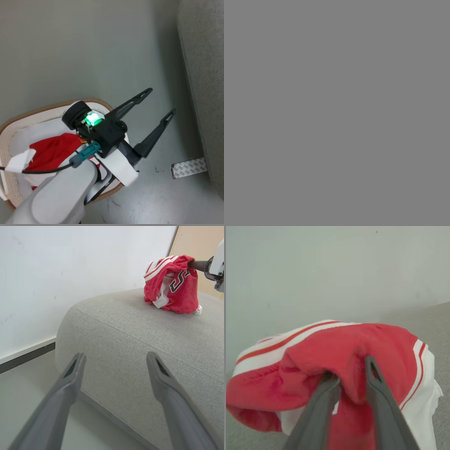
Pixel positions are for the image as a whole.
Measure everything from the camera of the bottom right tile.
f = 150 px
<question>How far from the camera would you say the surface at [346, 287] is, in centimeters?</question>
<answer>50.4 cm, roughly.</answer>
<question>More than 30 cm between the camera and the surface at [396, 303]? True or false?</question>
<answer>true</answer>
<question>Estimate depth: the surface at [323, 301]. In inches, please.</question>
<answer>I'd estimate 19.7 in.</answer>
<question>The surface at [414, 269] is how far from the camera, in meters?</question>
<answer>Looks like 0.563 m.</answer>
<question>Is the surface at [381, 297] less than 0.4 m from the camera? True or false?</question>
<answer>false</answer>
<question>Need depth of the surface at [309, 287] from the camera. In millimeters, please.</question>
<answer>Its depth is about 461 mm.</answer>
